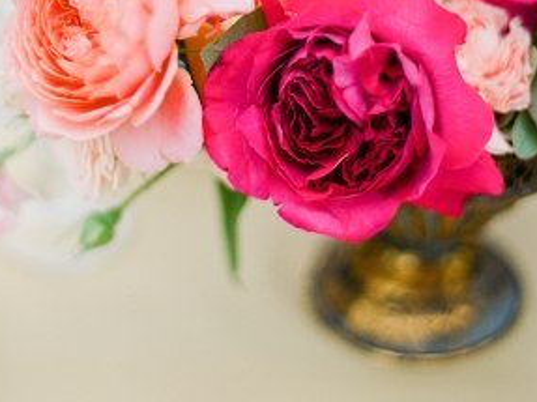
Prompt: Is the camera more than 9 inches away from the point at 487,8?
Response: Yep

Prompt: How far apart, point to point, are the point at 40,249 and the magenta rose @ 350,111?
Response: 9.7 inches

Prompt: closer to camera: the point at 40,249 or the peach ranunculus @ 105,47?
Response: The peach ranunculus @ 105,47

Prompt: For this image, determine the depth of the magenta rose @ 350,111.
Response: 19.1 inches

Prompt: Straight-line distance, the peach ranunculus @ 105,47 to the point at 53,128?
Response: 1.3 inches

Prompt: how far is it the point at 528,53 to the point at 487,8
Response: 0.8 inches

